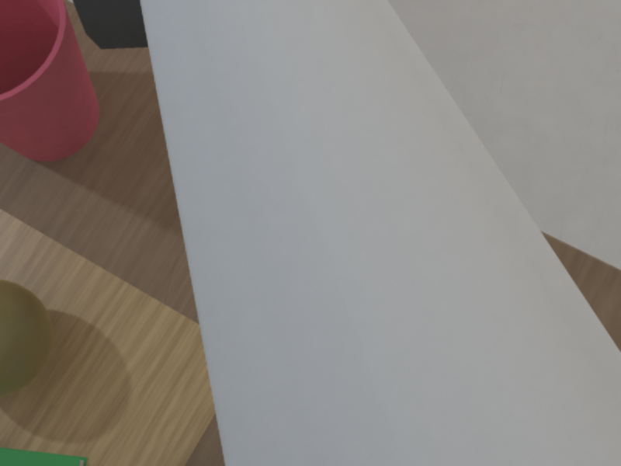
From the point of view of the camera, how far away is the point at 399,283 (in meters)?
0.129

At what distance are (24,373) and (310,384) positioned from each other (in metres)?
0.332

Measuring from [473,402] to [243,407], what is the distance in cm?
4.4

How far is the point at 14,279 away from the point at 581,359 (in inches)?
16.39

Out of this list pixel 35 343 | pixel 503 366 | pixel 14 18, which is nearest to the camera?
pixel 503 366

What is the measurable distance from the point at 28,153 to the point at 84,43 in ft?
0.302

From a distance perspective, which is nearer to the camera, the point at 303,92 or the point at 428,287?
the point at 428,287

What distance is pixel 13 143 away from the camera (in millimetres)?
448

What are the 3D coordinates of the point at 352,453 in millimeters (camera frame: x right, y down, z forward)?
(6, 33, 113)

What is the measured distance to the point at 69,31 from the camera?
40.1 centimetres

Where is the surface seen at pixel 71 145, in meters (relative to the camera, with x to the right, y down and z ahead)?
(-0.151, -0.055, 0.479)

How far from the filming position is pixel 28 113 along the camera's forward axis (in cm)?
40.6

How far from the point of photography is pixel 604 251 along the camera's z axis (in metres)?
1.321

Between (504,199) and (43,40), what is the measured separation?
1.286 ft

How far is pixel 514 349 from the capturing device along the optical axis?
11.9cm

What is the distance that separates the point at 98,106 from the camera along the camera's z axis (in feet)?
1.632

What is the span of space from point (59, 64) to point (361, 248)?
0.308m

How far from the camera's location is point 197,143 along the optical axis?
183 mm

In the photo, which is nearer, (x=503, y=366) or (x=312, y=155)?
(x=503, y=366)

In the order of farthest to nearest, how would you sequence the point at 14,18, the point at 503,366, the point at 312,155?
1. the point at 14,18
2. the point at 312,155
3. the point at 503,366

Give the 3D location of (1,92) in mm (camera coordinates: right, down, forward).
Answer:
(-199, -90, 491)

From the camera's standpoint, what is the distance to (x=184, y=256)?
474 mm
